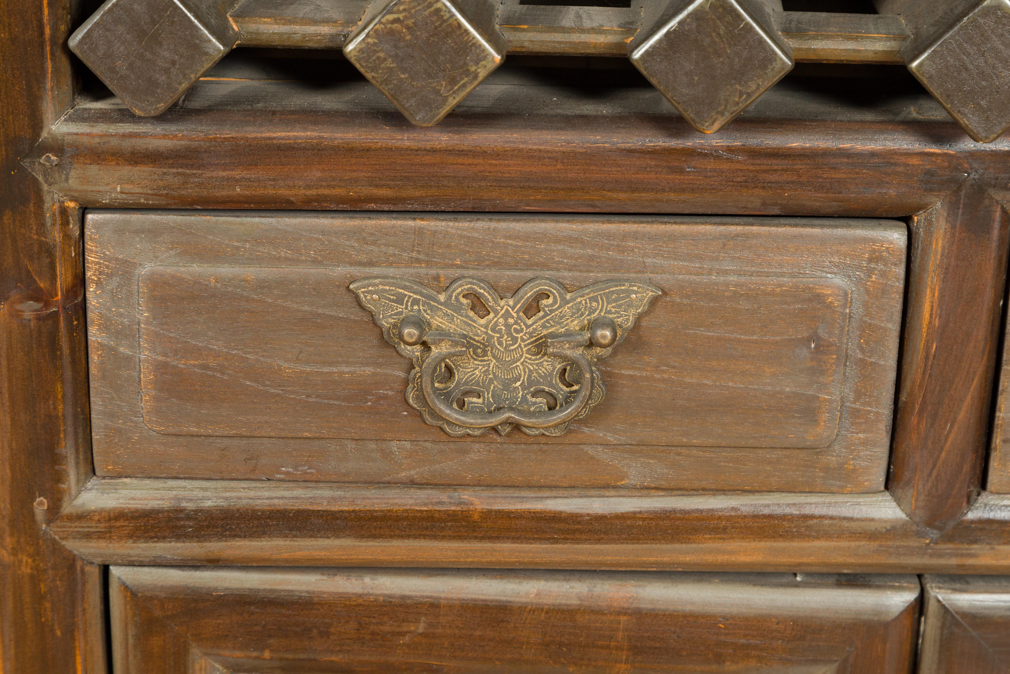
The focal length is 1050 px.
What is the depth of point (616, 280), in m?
0.38
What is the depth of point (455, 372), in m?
0.38
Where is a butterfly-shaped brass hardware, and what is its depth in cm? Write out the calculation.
Position in the image: (505, 348)
Edge pixels: (384, 335), (620, 342)
Span in pixels = sqrt((620 - 384)^2 + (342 - 335)^2) = 236 px
Physical span ≈ 8.5 cm
Distance = focal length * physical span / span in pixels = 1050 * 8.5 / 236 = 37.8 cm
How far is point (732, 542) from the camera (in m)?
0.40
